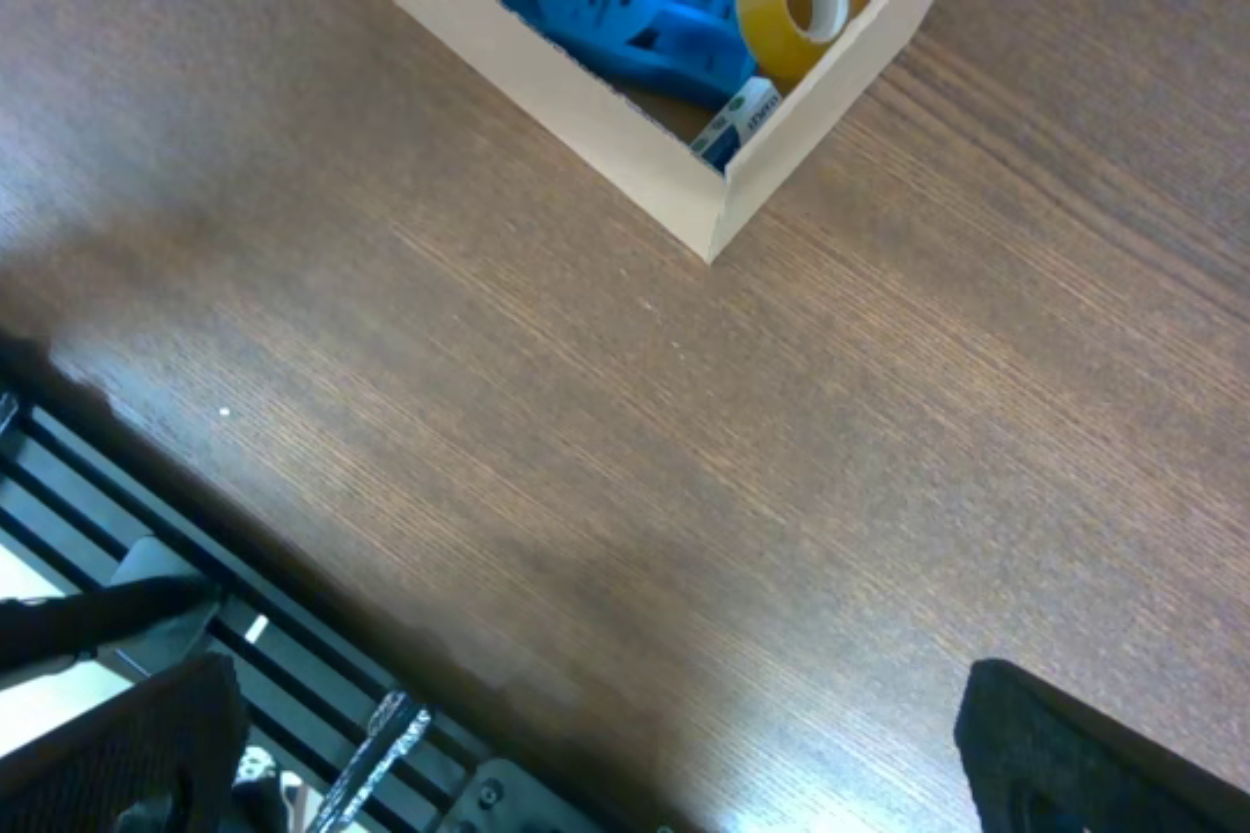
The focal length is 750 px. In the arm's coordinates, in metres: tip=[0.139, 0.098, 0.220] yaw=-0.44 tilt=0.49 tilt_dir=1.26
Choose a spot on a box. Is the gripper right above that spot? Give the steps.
Box: pixel (695, 200)
Where the gripper would land: (642, 527)
Offset right in the image ≈ 0.019 m
Offset up in the image ≈ 0.122 m
Image right, in the arm's axes = (cos(yaw), sin(yaw)) = (cos(-0.44), sin(-0.44)) = (0.905, -0.426)
Image up, in the arm's axes = (-sin(yaw), cos(yaw)) = (0.426, 0.905)
Move = offset right * image right + offset up * image up = 0.019 * (0.905, -0.426) + 0.122 * (0.426, 0.905) = (0.069, 0.102) m
Target = tip + move = (0.139, 0.098) + (0.069, 0.102) = (0.208, 0.200) m
Length of the move = sqrt(0.069^2 + 0.102^2) = 0.123 m
Lined up (within 0.02 m)? 0.123 >= 0.02, so no
